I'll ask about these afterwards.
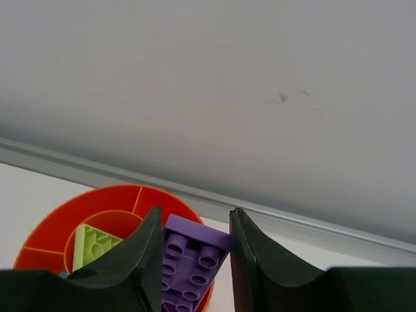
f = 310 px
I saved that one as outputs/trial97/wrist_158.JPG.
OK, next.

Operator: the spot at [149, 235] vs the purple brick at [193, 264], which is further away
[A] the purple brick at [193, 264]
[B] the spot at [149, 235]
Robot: [A]
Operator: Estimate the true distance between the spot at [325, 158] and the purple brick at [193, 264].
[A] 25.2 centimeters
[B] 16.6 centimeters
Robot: [A]
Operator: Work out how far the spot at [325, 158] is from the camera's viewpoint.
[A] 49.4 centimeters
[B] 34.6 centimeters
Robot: [B]
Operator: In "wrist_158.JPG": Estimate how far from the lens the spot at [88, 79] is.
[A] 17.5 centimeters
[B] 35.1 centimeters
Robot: [B]
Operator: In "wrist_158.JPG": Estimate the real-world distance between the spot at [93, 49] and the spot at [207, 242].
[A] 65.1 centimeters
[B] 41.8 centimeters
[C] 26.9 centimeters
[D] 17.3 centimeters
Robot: [C]
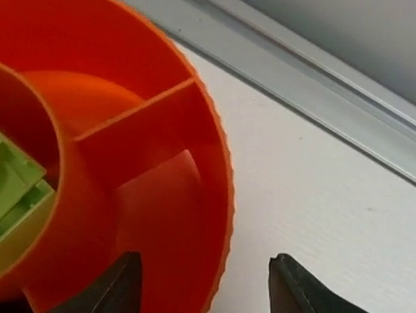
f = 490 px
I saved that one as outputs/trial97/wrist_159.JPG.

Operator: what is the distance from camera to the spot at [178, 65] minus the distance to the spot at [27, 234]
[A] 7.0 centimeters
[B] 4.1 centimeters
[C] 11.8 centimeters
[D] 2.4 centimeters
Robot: [D]
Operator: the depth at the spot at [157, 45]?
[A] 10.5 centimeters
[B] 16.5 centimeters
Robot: [B]
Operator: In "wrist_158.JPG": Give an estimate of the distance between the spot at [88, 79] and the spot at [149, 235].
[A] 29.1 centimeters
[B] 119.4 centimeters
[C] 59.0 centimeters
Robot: [A]
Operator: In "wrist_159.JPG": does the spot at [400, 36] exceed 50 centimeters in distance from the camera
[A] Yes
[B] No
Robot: [B]
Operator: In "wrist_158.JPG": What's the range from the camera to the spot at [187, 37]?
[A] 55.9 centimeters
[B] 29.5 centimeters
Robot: [B]
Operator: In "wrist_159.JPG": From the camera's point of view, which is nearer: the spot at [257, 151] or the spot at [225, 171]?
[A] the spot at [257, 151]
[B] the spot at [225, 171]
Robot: [B]
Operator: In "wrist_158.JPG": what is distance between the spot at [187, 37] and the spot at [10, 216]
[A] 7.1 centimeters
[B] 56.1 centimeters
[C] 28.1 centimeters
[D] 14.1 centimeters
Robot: [C]
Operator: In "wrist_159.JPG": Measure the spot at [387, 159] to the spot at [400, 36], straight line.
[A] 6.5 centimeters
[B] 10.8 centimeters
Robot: [A]
